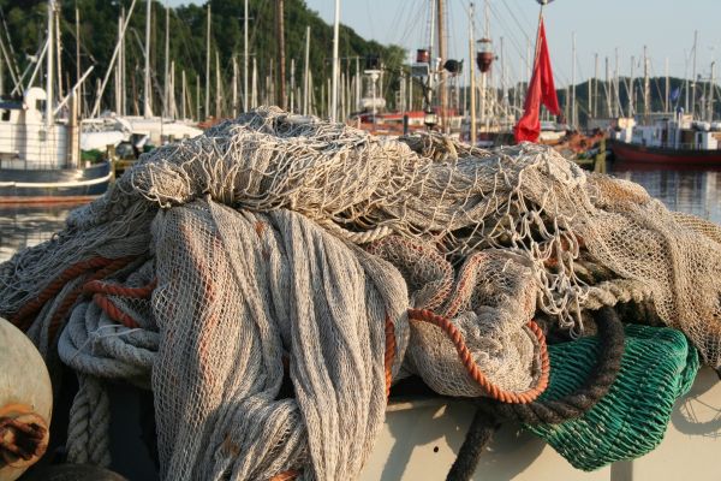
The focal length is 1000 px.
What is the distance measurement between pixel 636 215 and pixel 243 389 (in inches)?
79.2

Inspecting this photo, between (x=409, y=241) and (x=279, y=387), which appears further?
(x=409, y=241)

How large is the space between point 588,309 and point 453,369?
869 millimetres

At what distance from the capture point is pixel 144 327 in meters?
3.23

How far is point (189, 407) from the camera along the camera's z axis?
9.46 ft

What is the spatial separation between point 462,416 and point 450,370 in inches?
14.5

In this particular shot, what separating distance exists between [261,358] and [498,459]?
99cm

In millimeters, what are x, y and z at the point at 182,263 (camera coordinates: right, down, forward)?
(-565, 74, 3180)

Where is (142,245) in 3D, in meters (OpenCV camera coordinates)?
(-0.81, 0.02, 3.74)

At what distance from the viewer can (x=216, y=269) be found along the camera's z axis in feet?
10.3

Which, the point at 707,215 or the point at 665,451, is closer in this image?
the point at 665,451

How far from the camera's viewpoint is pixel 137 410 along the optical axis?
3.28 metres

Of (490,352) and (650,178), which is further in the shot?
(650,178)

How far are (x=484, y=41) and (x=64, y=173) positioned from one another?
12738mm

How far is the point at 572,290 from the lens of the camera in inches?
145

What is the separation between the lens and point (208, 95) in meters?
62.8

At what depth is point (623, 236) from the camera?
4.04 m

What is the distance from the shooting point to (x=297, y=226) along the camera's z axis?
11.2ft

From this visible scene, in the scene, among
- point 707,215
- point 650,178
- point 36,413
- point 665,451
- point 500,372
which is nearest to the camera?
point 36,413

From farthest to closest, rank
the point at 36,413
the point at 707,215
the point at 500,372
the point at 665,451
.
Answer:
the point at 707,215, the point at 665,451, the point at 500,372, the point at 36,413

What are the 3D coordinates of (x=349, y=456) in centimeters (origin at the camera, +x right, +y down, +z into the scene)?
(-3, 62, 289)

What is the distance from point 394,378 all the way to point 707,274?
1549mm

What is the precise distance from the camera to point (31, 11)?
69.8 metres
